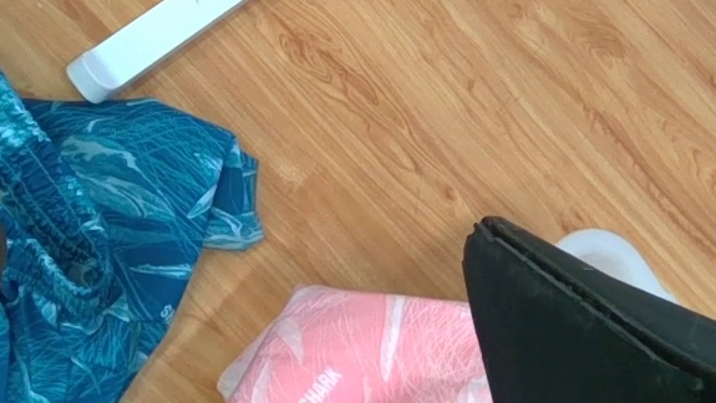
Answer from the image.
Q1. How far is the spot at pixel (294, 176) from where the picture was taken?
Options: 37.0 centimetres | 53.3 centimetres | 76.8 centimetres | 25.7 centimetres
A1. 53.3 centimetres

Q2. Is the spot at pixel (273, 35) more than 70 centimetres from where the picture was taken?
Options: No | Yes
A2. No

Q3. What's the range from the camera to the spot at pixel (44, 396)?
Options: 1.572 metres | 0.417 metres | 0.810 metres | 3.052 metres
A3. 0.417 metres

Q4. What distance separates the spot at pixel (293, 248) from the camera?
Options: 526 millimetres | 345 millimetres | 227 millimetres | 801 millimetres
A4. 526 millimetres

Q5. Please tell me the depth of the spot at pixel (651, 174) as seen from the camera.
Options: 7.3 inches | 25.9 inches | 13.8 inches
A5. 25.9 inches

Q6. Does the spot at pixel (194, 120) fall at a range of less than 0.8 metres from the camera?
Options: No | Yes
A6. Yes

